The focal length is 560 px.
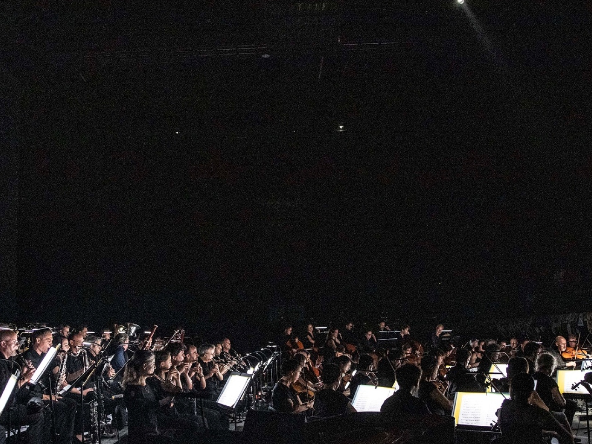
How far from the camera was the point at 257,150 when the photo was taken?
1929cm

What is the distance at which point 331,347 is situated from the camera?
12189 millimetres

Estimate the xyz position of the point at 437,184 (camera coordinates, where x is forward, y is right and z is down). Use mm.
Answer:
(19823, 4903, -1301)

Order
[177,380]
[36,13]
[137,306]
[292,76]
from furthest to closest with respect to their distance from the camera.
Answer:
1. [137,306]
2. [292,76]
3. [36,13]
4. [177,380]

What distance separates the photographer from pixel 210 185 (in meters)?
19.6

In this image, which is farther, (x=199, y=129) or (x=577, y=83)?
(x=199, y=129)

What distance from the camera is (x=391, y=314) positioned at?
20268mm

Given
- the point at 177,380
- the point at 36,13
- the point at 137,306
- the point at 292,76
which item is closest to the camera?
the point at 177,380

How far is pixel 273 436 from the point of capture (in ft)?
7.52

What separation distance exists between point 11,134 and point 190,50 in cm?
592

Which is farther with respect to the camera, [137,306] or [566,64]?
[137,306]

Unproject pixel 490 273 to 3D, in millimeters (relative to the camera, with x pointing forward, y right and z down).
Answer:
(19539, 6705, 1786)

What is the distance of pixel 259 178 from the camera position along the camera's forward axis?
19825 millimetres

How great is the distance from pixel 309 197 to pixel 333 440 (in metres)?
17.8

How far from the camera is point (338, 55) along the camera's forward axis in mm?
14252

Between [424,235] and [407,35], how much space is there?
29.3ft

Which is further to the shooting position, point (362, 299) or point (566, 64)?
point (362, 299)

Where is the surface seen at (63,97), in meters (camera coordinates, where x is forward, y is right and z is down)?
(16.30, -6.71, -3.57)

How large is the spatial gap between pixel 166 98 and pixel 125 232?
15.9 ft

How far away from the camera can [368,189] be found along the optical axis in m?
20.1

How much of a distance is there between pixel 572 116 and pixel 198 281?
1228cm

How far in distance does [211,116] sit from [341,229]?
6.28 metres

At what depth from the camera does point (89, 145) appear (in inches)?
703
